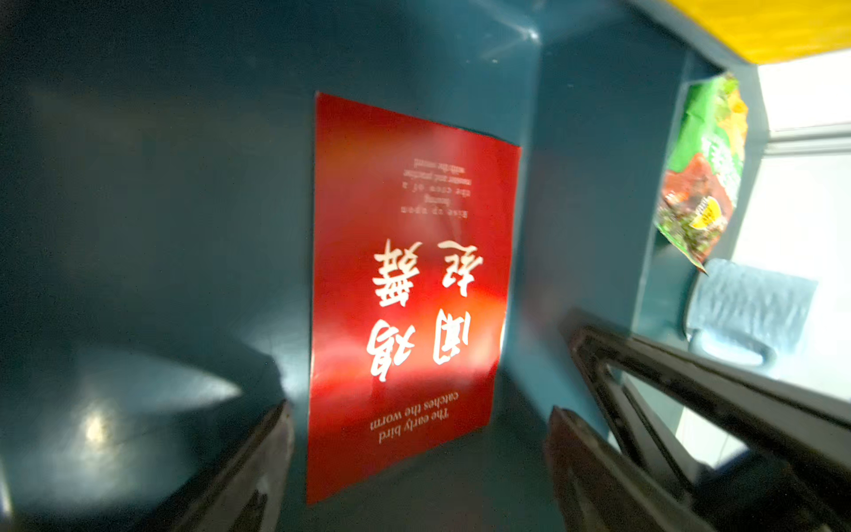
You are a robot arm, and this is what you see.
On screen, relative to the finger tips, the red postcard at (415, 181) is higher.
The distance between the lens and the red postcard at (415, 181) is 11.3 cm.
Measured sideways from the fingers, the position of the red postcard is 0.3 cm left.
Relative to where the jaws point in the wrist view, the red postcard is 6.2 cm up.
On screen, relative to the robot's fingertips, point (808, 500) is lower.
